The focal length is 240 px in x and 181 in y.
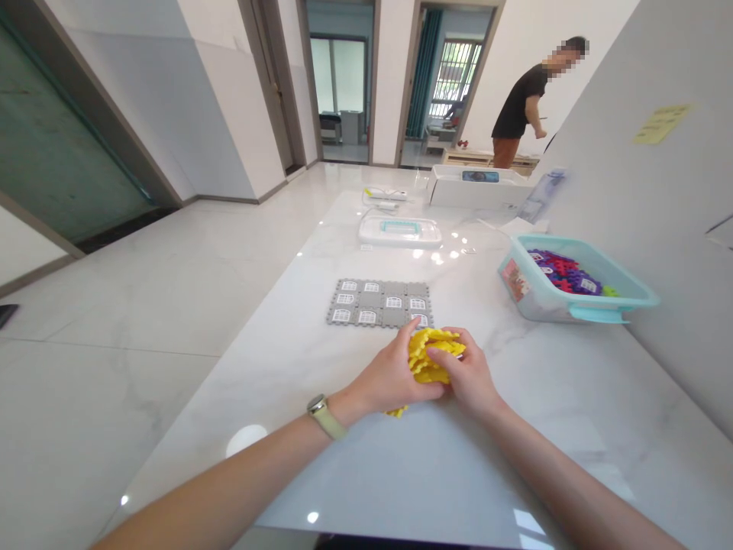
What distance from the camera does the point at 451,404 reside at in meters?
0.317

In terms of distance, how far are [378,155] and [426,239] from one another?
3.855 meters

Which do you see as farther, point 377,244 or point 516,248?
point 377,244

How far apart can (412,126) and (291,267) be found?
6.429m

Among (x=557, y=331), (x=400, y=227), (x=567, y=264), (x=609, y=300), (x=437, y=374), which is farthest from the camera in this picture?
(x=400, y=227)

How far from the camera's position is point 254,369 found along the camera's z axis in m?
0.360

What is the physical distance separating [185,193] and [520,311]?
10.185 feet

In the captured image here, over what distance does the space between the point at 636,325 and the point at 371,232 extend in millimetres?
637

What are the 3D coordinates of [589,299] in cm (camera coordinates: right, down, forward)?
(35.6, 5.2, 35.1)

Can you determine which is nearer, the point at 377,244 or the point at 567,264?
the point at 567,264

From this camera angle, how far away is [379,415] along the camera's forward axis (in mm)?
304

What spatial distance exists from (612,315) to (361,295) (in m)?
0.436

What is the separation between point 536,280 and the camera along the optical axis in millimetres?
398

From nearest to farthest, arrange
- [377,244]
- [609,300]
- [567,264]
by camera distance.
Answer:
[609,300]
[567,264]
[377,244]

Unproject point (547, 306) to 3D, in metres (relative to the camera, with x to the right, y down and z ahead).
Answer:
(0.317, 0.073, 0.391)

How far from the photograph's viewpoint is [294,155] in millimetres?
3321

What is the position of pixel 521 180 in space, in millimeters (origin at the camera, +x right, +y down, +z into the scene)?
(635, -513, 918)

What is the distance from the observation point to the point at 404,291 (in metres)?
0.493

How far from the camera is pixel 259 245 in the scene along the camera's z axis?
1.815m

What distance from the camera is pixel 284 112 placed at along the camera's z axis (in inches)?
110.81

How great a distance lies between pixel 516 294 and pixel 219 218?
92.53 inches

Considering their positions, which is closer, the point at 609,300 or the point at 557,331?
the point at 609,300

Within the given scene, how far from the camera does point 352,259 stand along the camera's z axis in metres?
0.591
